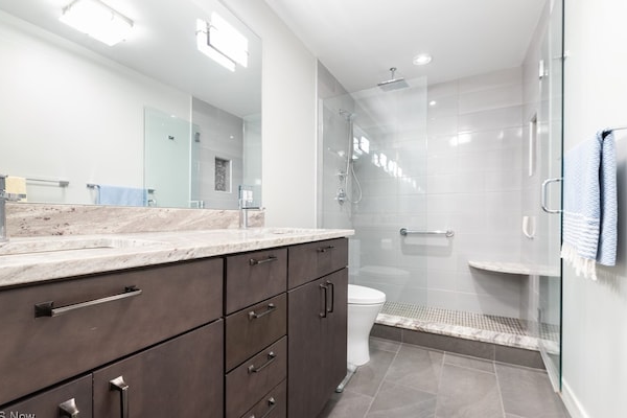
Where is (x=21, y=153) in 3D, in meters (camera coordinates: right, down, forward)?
(-0.90, -0.17, 0.91)

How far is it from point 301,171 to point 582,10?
1.80 meters

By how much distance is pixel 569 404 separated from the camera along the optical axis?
1534 millimetres

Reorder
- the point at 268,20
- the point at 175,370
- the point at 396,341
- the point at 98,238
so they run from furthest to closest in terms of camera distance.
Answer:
the point at 396,341 > the point at 268,20 > the point at 98,238 > the point at 175,370

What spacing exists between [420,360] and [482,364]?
40 centimetres

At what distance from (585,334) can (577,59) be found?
1.28 metres

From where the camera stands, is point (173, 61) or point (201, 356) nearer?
point (201, 356)

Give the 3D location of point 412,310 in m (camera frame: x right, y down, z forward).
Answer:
(0.91, 0.93, 2.75)

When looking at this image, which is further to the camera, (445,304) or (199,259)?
(445,304)

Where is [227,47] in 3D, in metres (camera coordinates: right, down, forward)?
(-0.49, -0.93, 1.70)

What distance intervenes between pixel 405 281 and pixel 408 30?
2110mm

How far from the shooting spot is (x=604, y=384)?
3.83 ft

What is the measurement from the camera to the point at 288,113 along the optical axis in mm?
2256

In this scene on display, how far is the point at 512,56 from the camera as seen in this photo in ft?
8.47

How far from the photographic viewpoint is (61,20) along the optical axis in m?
1.01

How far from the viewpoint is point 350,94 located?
2963 millimetres

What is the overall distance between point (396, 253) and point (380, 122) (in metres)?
1.25

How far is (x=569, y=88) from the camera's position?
1.52 metres

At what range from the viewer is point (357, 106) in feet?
9.74

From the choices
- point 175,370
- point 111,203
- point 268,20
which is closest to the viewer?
point 175,370

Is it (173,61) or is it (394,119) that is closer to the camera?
(173,61)

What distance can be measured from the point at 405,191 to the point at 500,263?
3.48ft

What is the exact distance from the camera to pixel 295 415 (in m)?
1.20
